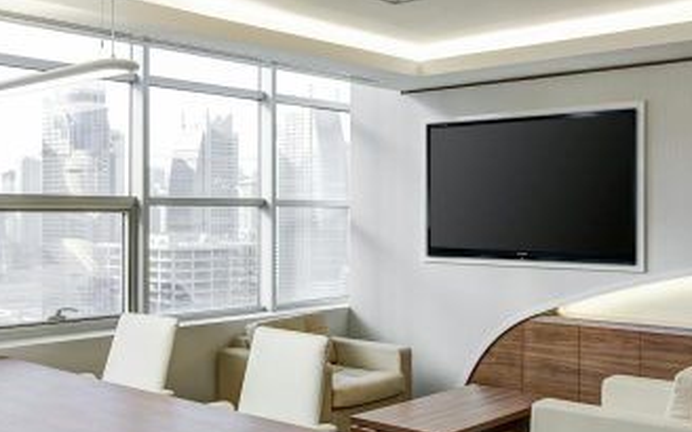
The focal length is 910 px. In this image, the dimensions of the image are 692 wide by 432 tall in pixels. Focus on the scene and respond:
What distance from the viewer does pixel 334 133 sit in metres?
7.21

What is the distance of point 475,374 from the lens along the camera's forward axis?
6121 mm

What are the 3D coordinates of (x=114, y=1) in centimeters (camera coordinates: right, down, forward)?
(-112, -104, 442)

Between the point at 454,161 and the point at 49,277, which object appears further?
the point at 454,161

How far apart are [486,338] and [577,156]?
52.9 inches

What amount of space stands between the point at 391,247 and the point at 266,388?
288 cm

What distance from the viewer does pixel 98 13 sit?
171 inches

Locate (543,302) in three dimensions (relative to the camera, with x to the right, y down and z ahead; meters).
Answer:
(1.26, 0.56, 5.81)

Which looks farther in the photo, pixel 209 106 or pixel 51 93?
pixel 209 106

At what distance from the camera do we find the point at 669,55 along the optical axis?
512 centimetres

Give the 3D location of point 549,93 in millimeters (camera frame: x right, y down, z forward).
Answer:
(1291, -773, 5821)

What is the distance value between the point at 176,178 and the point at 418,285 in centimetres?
188

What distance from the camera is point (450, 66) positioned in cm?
591

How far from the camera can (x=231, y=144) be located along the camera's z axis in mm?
6417

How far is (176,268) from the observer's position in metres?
5.99

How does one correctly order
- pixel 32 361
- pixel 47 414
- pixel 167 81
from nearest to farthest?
pixel 47 414
pixel 32 361
pixel 167 81

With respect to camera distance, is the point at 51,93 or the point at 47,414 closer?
the point at 47,414

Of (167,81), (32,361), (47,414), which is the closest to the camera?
(47,414)

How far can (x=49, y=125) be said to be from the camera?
526 cm

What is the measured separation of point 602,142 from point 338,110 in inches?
91.9

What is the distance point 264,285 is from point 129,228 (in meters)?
1.32

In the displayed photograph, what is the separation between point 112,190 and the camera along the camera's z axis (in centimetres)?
561

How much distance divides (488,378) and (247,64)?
8.84ft
